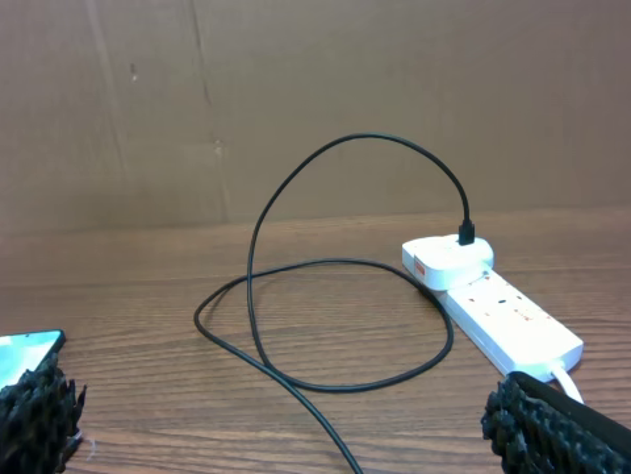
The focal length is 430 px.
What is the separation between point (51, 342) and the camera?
0.395 m

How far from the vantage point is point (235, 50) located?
544mm

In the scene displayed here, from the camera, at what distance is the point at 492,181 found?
599 mm

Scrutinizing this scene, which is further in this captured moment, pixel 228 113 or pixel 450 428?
pixel 228 113

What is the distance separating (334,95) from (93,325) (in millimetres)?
399

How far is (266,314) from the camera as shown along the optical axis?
428 mm

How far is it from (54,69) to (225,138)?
9.92 inches

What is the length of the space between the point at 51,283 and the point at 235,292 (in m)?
0.250

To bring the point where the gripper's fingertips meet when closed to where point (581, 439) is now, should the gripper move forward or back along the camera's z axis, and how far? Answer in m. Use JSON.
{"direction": "back", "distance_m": 0.023}

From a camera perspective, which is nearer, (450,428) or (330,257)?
(450,428)

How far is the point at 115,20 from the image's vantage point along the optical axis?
535 mm

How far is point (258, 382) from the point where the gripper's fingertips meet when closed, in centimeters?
26.7

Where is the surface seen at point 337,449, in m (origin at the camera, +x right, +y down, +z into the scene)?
(0.014, 0.142, 0.286)

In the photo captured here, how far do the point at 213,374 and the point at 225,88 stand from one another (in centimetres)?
38.0

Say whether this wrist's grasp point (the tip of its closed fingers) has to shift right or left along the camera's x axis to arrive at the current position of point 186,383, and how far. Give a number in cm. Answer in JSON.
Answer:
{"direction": "left", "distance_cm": 10.2}

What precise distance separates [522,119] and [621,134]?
0.127 metres

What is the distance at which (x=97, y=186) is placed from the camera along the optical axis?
2.081 feet

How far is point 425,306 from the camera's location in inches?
16.48

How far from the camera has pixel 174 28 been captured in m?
0.536

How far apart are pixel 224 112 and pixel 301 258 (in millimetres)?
231

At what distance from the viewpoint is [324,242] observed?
55.9 cm

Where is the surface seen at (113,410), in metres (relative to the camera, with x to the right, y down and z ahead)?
(-0.159, 0.137, 0.327)

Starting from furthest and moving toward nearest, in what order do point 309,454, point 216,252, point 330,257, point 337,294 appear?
point 216,252, point 330,257, point 337,294, point 309,454

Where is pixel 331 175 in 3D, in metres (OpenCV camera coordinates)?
(0.023, -0.087, 0.609)

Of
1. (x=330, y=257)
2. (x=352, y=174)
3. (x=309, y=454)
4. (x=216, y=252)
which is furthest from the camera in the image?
(x=352, y=174)

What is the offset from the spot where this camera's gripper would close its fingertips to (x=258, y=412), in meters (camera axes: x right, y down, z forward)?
(-0.038, 0.097, 0.222)

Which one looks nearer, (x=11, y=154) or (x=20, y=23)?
(x=20, y=23)
